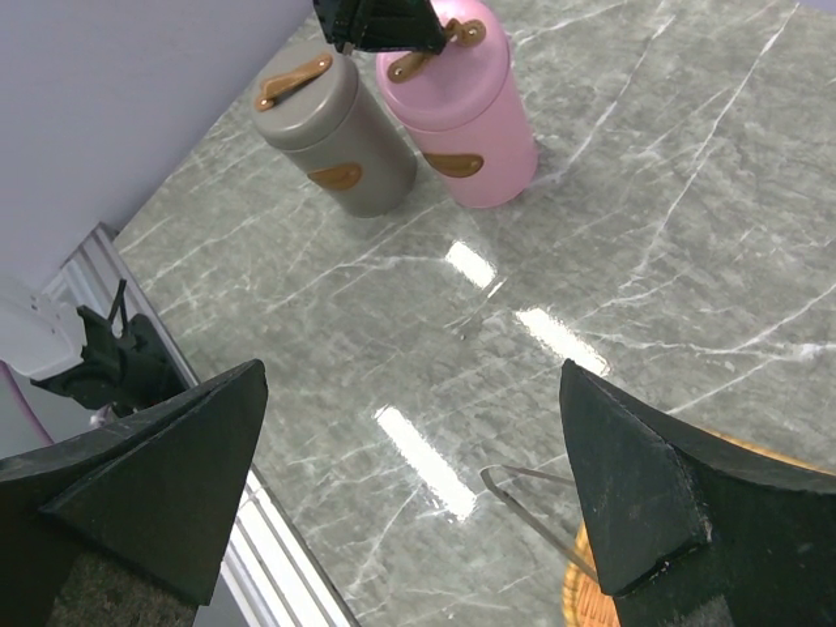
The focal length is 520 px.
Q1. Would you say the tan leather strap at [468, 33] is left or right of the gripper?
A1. Right.

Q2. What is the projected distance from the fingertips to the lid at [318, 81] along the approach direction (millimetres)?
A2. 359 mm.

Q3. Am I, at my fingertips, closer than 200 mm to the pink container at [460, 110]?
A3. No.

